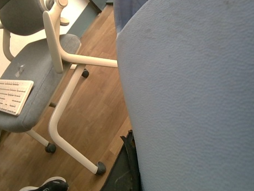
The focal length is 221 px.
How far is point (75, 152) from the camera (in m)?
0.86
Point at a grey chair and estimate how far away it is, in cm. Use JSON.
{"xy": [33, 65], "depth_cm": 84.6}
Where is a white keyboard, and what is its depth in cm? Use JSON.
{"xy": [6, 96], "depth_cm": 81.9}
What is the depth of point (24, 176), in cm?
126.9
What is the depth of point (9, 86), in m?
0.84
